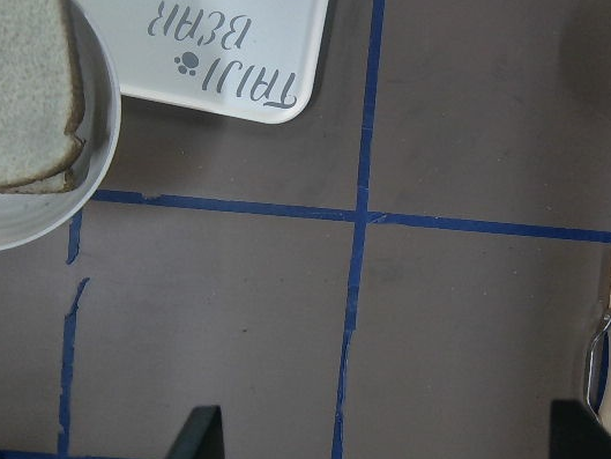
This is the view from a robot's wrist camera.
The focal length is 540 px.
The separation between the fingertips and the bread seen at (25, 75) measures 28.7cm.
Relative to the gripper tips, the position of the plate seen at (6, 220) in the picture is higher.
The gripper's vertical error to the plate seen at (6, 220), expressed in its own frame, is 3.6cm up.
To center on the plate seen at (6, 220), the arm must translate left.
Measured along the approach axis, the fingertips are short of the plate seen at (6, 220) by 20.5cm.
